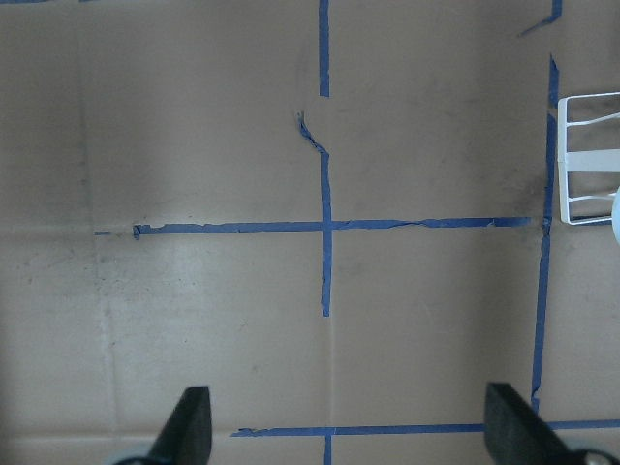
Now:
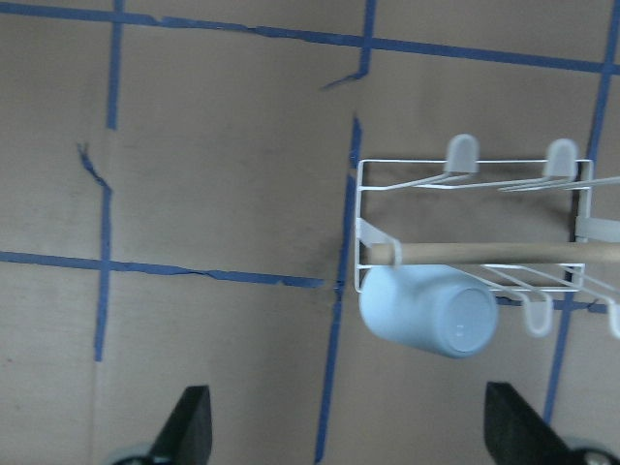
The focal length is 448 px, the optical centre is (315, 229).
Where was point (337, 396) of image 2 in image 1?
[549, 326]
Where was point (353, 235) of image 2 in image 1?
[557, 172]
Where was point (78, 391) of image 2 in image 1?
[308, 347]
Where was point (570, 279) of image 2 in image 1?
out of view
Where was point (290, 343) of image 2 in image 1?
[502, 281]
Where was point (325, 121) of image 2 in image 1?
[524, 65]
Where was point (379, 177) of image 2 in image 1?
[578, 114]
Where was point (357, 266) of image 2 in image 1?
[567, 200]
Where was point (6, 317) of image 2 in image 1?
[238, 284]
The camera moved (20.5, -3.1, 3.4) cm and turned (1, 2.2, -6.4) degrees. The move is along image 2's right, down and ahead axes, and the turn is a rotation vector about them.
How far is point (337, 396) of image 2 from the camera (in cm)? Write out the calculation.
Same point in image 1: (549, 326)
Lens distortion: small
With the camera's turn undone = (549, 326) rotated by (-1, -2.2, 6.4) degrees = (516, 357)
Disparity in x = 516 − 337 = 179 px
Pixels from centre = 516 − 315 = 201 px
Depth = (focal length × move right − pixels from centre × move ahead) ÷ disparity = (448 × 20.5 − 201 × 3.4) ÷ 179 = (9184 − 683.4) ÷ 179 = 8500.6 ÷ 179 = 47.5 cm
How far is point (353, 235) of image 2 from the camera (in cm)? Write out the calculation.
Same point in image 1: (557, 172)
Lens distortion: small
With the camera's turn undone = (557, 172) rotated by (-1, -2.2, 6.4) degrees = (539, 207)
Disparity in x = 539 − 353 = 186 px
Pixels from centre = 539 − 315 = 224 px
Depth = (focal length × move right − pixels from centre × move ahead) ÷ disparity = (448 × 20.5 − 224 × 3.4) ÷ 186 = (9184 − 761.6) ÷ 186 = 8422.4 ÷ 186 = 45.3 cm
